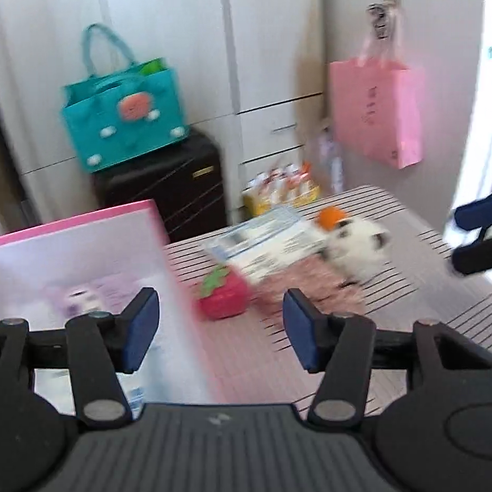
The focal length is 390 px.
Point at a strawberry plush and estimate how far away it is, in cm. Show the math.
Position in the image: (225, 293)
Opposite edges: (203, 314), (242, 278)
Span in pixels = sqrt((242 - 203)^2 + (314 - 278)^2) = 53 px
Actual span ≈ 5.4 cm
Distance from the camera = focal length * actual span / span in pixels = 390 * 5.4 / 53 = 39.7 cm
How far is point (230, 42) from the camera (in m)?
1.081
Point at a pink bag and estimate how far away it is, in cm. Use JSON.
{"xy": [374, 90], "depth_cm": 93.7}
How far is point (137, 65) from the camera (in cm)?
100.6
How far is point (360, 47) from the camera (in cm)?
103.7
